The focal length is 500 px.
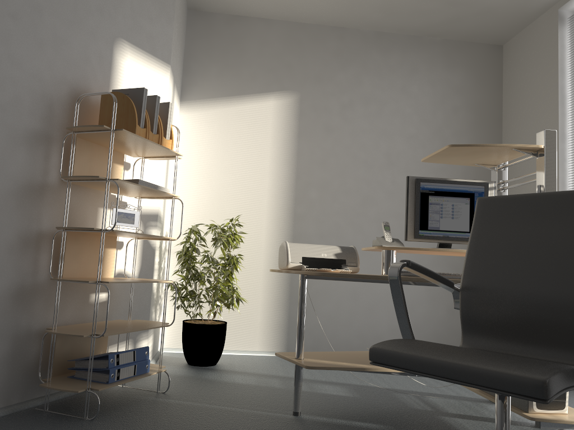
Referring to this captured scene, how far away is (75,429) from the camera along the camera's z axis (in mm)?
2143

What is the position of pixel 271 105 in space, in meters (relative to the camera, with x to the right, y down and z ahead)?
(-0.14, -0.98, 4.45)

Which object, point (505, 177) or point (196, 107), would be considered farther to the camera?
point (196, 107)

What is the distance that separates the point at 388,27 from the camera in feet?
15.0

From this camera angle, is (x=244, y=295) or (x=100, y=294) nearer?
(x=100, y=294)

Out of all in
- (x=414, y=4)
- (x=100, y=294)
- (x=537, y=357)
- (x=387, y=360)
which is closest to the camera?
(x=387, y=360)

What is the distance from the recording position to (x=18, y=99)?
236 cm

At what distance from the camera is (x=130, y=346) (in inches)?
125

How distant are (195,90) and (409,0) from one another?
6.42 feet

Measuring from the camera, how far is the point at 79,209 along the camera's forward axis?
2.74 meters

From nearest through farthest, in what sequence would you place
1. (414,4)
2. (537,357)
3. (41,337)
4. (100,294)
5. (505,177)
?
1. (537,357)
2. (41,337)
3. (100,294)
4. (505,177)
5. (414,4)

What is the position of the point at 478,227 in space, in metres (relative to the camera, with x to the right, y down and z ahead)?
(0.70, 0.04, 1.81)

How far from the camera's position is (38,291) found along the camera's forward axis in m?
2.49

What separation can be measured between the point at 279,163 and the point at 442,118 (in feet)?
5.23

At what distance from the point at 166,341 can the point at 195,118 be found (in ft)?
6.29

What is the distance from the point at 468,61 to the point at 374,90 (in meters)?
0.99

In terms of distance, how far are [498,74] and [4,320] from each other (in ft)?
14.8

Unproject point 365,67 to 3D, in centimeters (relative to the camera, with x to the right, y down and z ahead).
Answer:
(73, -137, 459)

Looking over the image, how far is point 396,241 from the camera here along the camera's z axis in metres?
2.84

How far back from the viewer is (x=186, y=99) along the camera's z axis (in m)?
4.36

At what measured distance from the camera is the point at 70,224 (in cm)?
268

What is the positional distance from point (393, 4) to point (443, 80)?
3.00ft

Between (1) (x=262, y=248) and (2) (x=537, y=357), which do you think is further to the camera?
(1) (x=262, y=248)
